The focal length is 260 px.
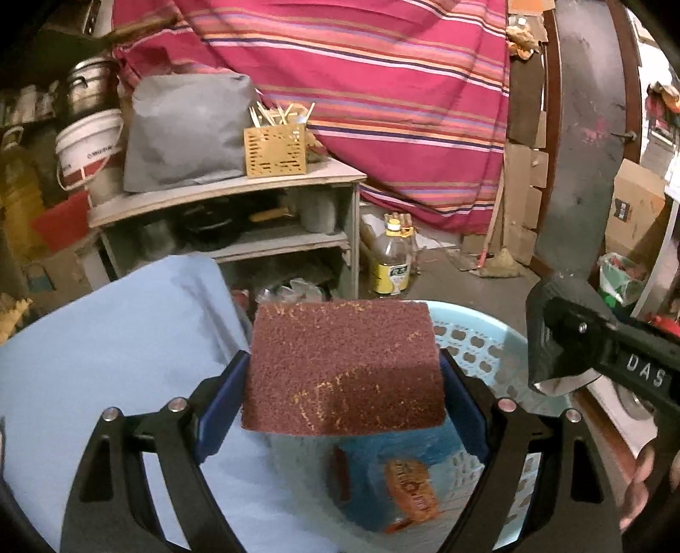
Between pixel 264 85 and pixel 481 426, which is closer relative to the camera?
pixel 481 426

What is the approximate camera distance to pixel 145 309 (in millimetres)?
279

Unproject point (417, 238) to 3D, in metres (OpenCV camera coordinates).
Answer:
(0.421, -0.224, 1.379)

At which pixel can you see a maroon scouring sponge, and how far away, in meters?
[344, 366], 0.104 meters

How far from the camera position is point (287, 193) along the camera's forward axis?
79.8 centimetres

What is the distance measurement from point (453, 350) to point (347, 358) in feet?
0.724

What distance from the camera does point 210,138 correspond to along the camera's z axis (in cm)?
55.2

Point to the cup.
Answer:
[553, 336]

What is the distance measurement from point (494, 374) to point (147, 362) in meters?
0.381

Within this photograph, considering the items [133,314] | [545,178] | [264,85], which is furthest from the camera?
[545,178]

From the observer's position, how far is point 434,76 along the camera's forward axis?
2.668 ft

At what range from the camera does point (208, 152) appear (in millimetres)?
574

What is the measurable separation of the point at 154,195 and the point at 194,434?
30.23 inches

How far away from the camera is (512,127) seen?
107.5cm

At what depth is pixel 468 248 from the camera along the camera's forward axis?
144.4 centimetres

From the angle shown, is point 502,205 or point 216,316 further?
point 502,205

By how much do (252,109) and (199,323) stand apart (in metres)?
0.596

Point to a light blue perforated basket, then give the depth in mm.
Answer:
(489,340), 248 mm

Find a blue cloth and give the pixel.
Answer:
(106, 340)

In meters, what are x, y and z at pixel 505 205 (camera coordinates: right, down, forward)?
(0.928, -0.414, 1.226)

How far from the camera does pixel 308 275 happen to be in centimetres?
96.5
